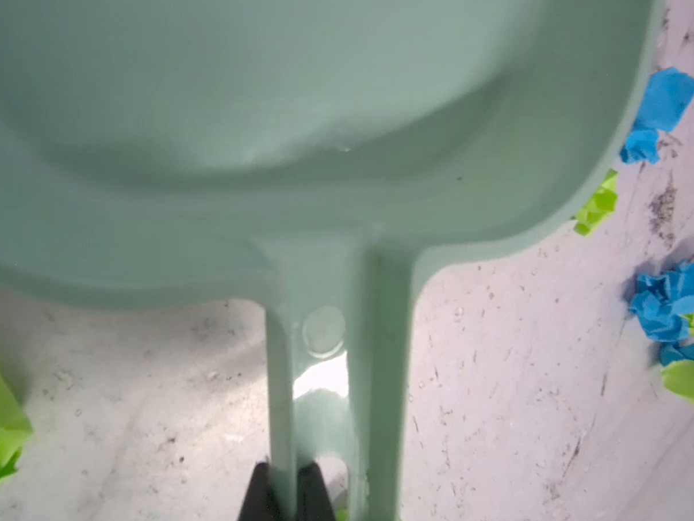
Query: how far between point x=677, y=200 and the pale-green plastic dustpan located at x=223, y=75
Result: 19.2 cm
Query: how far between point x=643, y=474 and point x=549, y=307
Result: 13.5 cm
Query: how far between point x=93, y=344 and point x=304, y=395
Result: 6.5 cm
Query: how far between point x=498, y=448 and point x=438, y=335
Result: 6.7 cm
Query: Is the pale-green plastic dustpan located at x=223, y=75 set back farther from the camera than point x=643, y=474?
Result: No
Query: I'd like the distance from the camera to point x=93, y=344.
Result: 9.8 cm
